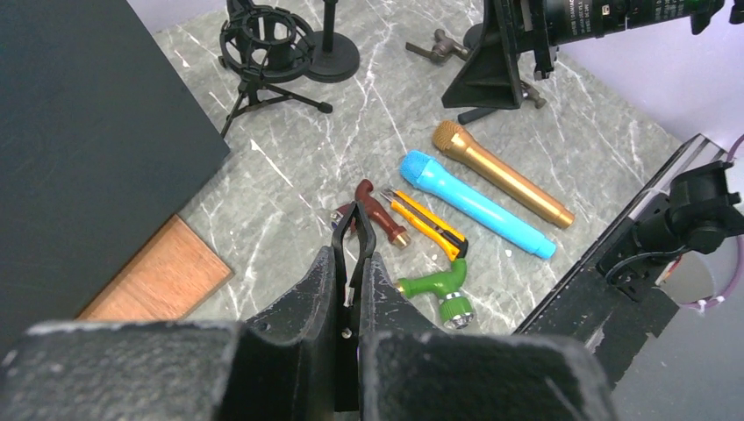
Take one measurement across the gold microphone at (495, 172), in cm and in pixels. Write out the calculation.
Real span ≈ 23.0 cm
Edges: (438, 128), (565, 227)
Span in pixels = sqrt((565 - 438)^2 + (227 - 128)^2) = 161 px
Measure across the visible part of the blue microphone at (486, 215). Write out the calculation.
Real span ≈ 23.5 cm
Edges: (404, 158), (547, 258)
Span in pixels = sqrt((547 - 404)^2 + (258 - 158)^2) = 174 px
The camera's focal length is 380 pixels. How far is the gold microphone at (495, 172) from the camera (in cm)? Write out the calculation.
Distance = focal length * real span / span in pixels = 380 * 23.0 / 161 = 54.3 cm
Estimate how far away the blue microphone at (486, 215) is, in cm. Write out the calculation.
Distance = focal length * real span / span in pixels = 380 * 23.5 / 174 = 51.3 cm
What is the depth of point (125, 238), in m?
0.405
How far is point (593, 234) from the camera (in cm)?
55.1
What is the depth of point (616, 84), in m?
0.733
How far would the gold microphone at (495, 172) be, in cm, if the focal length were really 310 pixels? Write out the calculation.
Distance = focal length * real span / span in pixels = 310 * 23.0 / 161 = 44.3 cm
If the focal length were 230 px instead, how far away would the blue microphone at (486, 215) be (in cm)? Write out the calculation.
Distance = focal length * real span / span in pixels = 230 * 23.5 / 174 = 31.1 cm
